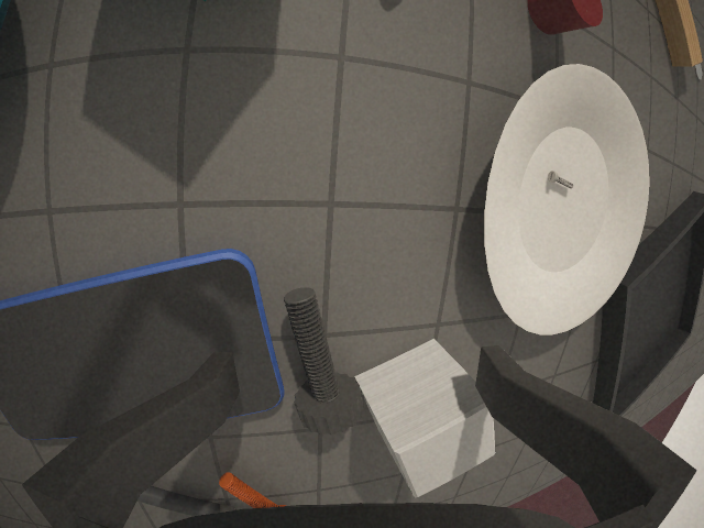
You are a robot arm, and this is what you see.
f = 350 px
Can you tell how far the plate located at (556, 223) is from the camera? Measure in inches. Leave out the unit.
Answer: 6.5
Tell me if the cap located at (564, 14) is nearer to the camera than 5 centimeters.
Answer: No.
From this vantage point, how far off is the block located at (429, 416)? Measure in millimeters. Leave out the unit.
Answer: 125
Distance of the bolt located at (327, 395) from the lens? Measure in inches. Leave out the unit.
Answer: 5.4
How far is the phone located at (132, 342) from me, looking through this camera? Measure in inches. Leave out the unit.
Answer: 4.6
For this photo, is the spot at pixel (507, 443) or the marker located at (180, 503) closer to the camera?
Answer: marker located at (180, 503)
